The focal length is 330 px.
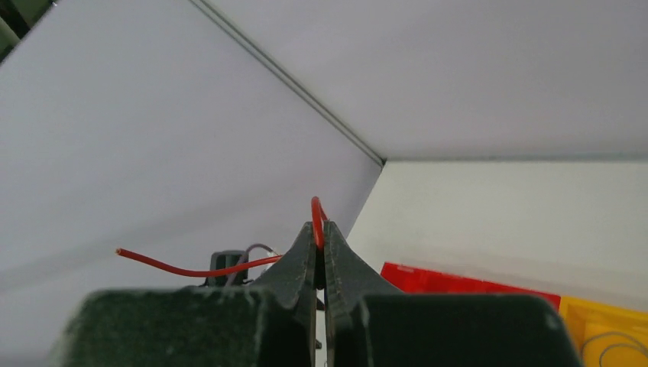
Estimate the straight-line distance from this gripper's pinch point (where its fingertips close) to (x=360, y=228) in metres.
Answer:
0.907

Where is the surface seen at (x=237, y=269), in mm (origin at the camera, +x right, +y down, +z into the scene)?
(-157, 149, 592)

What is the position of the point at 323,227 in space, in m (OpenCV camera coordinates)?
(0.000, 0.016, 0.129)

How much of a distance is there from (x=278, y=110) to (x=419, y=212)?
0.498m

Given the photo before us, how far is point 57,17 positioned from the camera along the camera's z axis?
69.9 cm

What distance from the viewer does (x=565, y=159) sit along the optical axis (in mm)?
675

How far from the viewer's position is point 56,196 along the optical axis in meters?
0.711

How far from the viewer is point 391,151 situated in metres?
1.081

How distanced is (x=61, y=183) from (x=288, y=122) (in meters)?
0.574

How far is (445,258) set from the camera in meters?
0.753

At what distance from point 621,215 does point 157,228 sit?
95.7 centimetres

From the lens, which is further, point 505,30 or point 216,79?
point 216,79

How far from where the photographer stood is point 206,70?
0.861 metres

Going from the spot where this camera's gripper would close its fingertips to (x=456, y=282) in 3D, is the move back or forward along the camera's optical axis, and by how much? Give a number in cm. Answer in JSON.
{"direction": "forward", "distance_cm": 47.4}

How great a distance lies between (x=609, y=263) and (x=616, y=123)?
23.5cm

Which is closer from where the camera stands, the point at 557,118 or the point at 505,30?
the point at 505,30

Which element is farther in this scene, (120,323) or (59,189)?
(59,189)

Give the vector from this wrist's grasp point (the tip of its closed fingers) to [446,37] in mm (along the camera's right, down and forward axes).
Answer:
(213, -277, 420)

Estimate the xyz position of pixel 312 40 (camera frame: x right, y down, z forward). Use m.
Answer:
(-0.027, -0.340, 0.764)

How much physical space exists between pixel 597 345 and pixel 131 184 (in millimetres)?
946

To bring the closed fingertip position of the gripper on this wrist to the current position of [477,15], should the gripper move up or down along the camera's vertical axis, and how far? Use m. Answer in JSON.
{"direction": "up", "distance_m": 0.281}

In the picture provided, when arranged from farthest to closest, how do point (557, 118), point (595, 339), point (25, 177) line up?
point (25, 177) > point (557, 118) > point (595, 339)

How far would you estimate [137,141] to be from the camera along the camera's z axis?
786 mm

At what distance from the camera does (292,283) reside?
0.079 metres

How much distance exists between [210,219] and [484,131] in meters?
0.717

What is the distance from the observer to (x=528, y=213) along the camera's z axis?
67.0cm

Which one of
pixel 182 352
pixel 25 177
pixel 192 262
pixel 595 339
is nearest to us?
pixel 182 352
